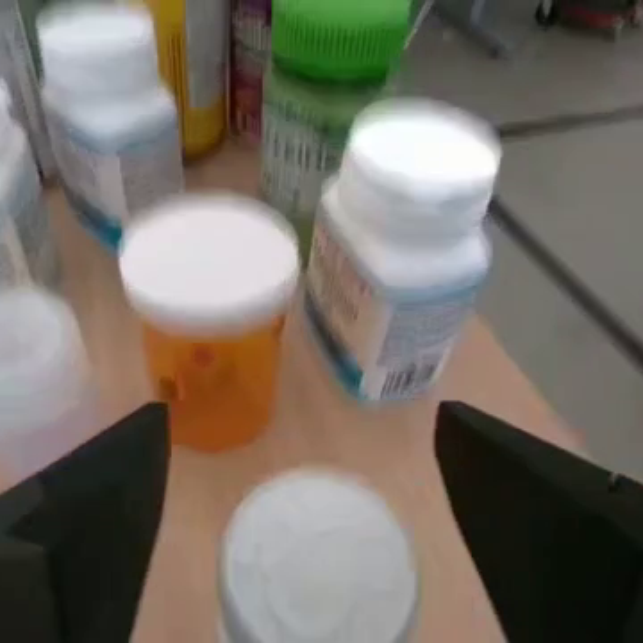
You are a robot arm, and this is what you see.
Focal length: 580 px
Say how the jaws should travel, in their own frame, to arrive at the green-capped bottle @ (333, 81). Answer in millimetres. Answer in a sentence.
Shift 16 mm right, 63 mm up and 98 mm forward.

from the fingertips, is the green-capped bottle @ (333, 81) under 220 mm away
Yep.

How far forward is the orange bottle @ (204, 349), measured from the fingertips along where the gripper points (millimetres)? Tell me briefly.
Close to 31 mm.

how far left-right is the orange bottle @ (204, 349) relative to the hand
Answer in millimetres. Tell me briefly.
20 mm left, roughly.

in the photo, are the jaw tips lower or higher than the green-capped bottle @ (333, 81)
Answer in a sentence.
The jaw tips are lower in the photo.

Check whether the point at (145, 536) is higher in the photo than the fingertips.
Nope.

